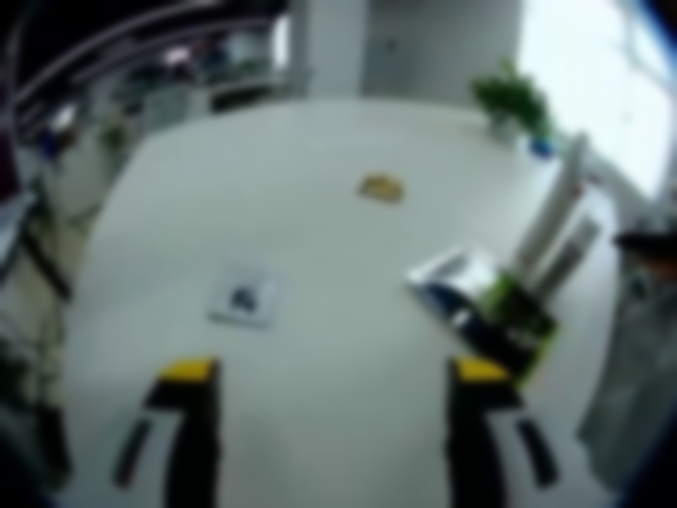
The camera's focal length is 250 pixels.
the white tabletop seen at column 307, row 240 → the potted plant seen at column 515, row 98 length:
976 millimetres
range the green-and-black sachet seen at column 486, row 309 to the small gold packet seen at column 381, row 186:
232 millimetres
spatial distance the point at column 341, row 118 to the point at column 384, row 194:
449 millimetres
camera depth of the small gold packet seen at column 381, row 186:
357 millimetres
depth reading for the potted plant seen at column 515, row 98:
606 millimetres
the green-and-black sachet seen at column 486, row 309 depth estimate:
204 millimetres
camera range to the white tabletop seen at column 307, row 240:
267 millimetres
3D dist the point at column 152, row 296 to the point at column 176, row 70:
4860 millimetres
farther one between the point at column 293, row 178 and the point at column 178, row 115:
The point at column 178, row 115
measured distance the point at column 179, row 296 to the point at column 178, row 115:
1746 millimetres
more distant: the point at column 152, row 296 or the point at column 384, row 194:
The point at column 384, row 194
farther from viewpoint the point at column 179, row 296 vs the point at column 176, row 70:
The point at column 176, row 70
